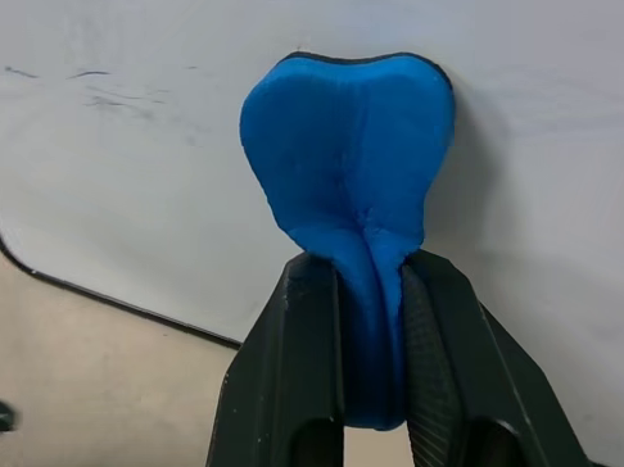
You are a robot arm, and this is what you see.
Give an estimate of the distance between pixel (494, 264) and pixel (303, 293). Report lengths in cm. 4.8 cm
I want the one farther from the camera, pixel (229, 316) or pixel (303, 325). Pixel (229, 316)
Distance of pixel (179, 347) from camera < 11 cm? No
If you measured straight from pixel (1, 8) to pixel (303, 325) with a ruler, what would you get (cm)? 9.7 cm
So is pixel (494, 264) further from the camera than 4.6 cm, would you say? Yes
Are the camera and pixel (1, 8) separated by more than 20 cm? No
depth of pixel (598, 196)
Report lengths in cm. 8.8 cm
